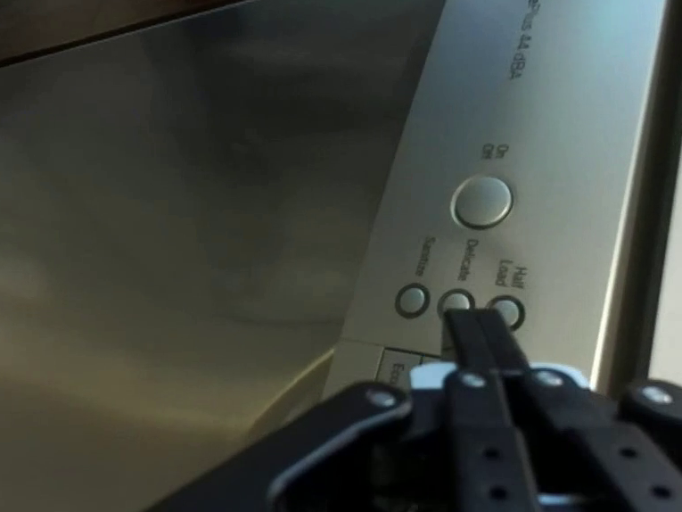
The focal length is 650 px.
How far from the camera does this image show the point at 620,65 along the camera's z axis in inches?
9.27

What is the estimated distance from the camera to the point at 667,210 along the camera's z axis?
21.8 cm

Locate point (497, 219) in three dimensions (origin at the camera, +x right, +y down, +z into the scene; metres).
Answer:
(0.055, -0.013, 0.230)

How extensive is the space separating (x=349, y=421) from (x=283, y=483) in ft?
0.062

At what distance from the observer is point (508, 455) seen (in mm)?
95

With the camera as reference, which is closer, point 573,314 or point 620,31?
point 573,314

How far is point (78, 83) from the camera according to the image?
50.6 cm

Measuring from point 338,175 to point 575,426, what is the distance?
218 mm

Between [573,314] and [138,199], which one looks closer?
[573,314]

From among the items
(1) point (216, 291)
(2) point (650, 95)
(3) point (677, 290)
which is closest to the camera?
(3) point (677, 290)

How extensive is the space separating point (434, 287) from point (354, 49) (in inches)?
6.22

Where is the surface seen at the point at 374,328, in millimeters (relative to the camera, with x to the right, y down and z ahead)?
(12, 26, 234)

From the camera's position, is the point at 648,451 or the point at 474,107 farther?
the point at 474,107

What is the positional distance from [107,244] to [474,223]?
26.5cm

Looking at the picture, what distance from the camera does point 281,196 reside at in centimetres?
32.7

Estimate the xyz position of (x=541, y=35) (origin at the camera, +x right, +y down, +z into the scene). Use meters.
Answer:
(0.079, -0.087, 0.256)

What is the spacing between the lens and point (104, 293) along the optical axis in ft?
1.305

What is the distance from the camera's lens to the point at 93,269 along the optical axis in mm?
415

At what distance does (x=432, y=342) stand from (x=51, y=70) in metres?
0.454

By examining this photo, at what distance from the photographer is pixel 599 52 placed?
0.241 meters

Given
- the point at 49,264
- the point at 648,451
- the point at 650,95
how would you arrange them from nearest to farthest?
1. the point at 648,451
2. the point at 650,95
3. the point at 49,264

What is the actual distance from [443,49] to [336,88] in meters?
0.071

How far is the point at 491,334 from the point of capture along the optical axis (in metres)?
0.148
